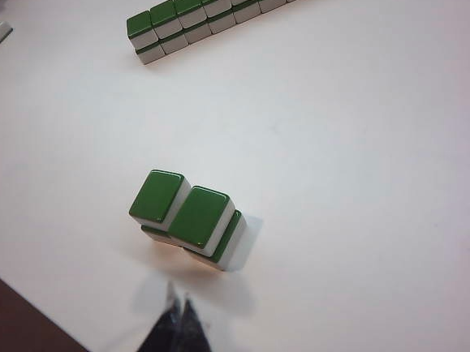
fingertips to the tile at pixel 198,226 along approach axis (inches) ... 5.2
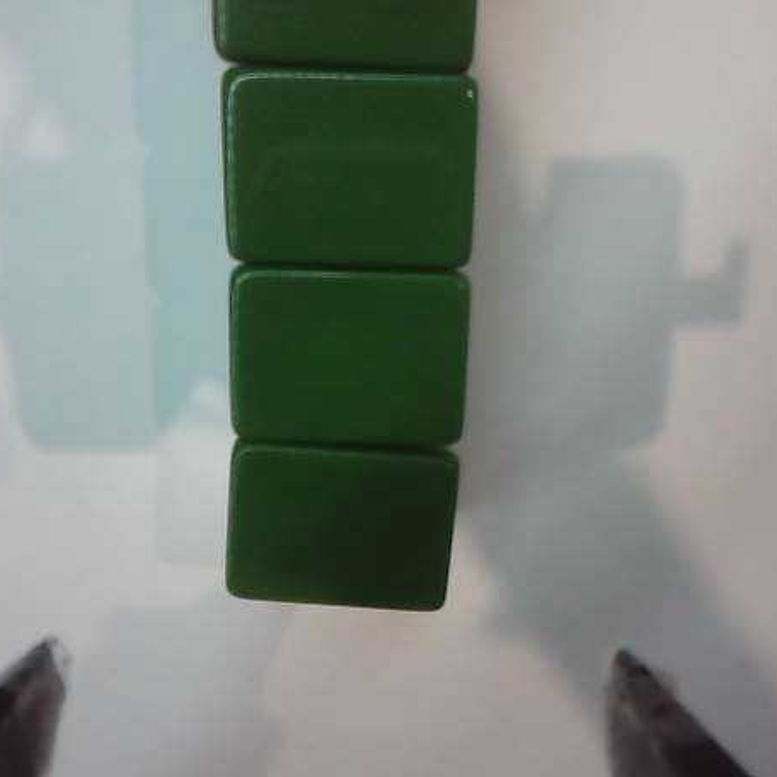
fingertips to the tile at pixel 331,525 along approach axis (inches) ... 2.0
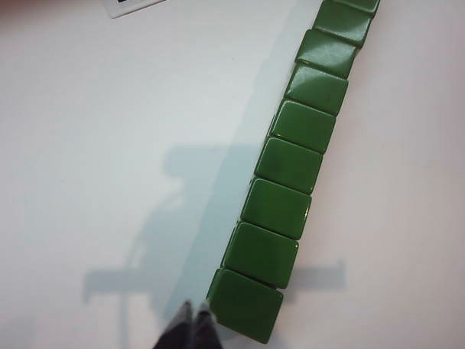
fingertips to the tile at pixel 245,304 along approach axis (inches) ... 3.6
